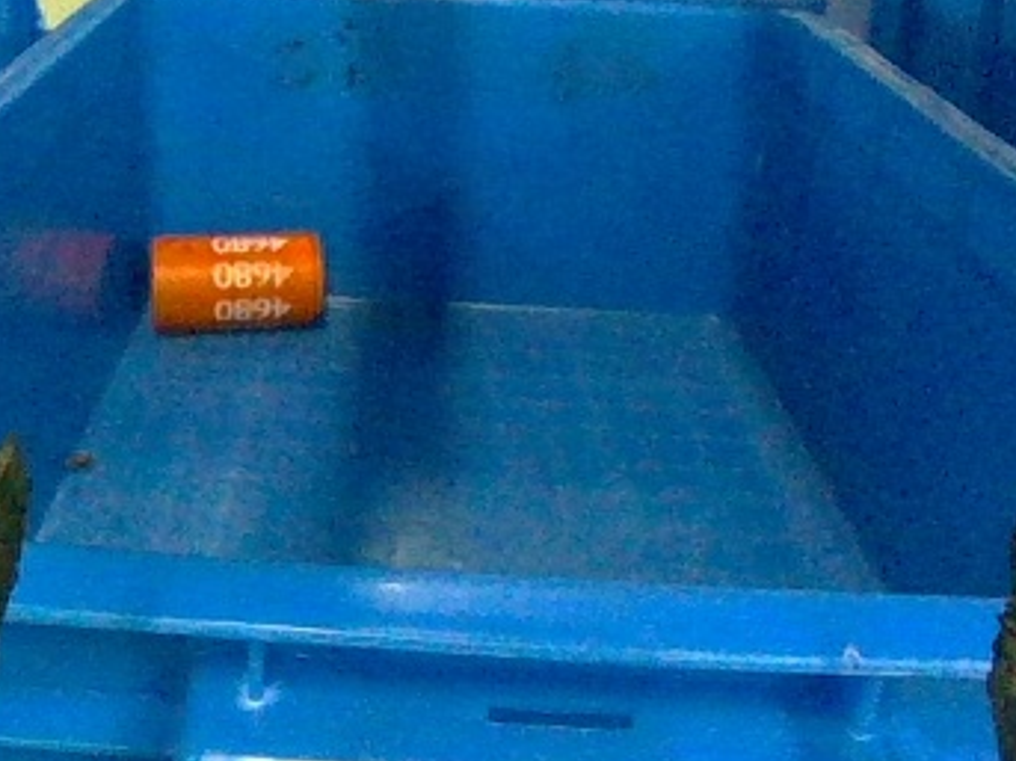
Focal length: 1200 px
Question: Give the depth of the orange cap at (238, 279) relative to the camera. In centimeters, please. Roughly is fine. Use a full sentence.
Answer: The range from the camera to the orange cap at (238, 279) is 55 cm.

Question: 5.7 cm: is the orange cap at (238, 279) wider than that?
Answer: No.

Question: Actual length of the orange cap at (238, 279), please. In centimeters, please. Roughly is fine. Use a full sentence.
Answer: End to end, the orange cap at (238, 279) spans about 8 cm.

